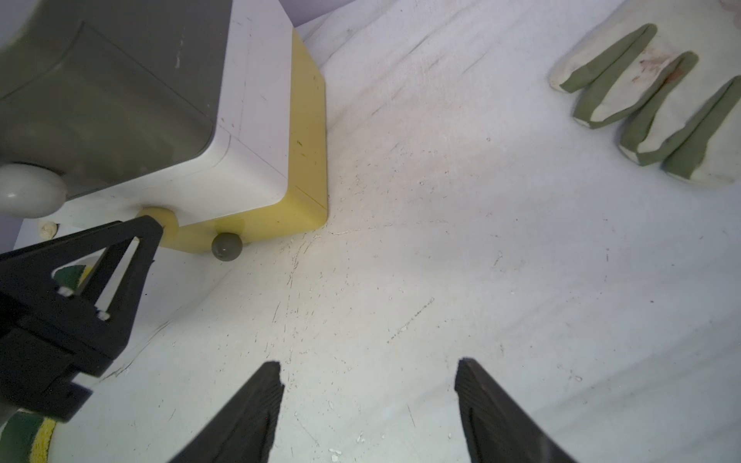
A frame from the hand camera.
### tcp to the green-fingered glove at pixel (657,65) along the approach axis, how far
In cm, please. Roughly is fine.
18 cm forward.

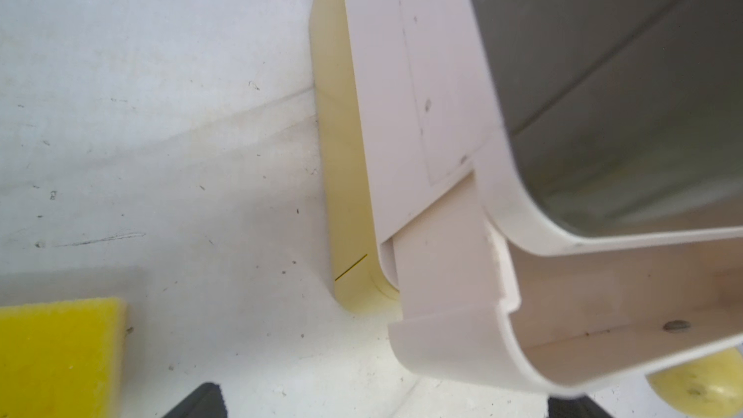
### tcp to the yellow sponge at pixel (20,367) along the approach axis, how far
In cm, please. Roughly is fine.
2 cm forward.

